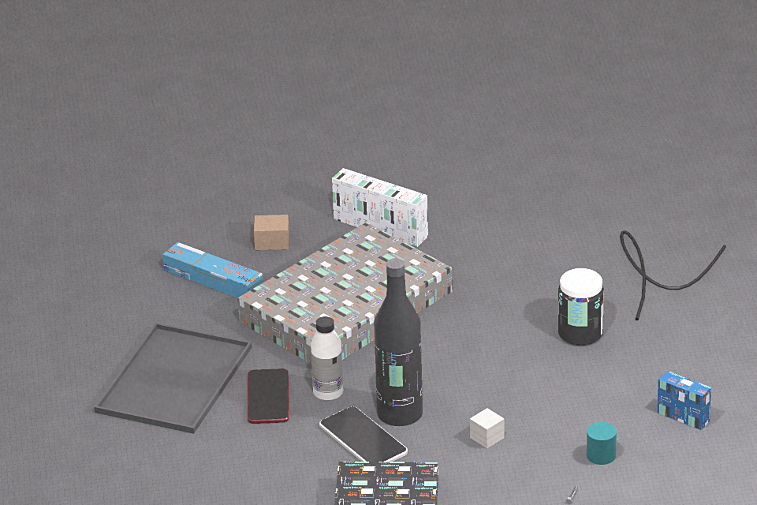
Query: Please report the distance between the lens and the tray seen at (x=173, y=378). Report lengths in m.
Result: 5.14 metres
Query: Tell me the distance from the camera to the bottle seen at (x=326, y=360). Report lengths in m.
Result: 5.04 metres
Query: How far away does the spot at pixel (x=228, y=344) sit from the point where this was shot (m)?
Result: 5.22 metres
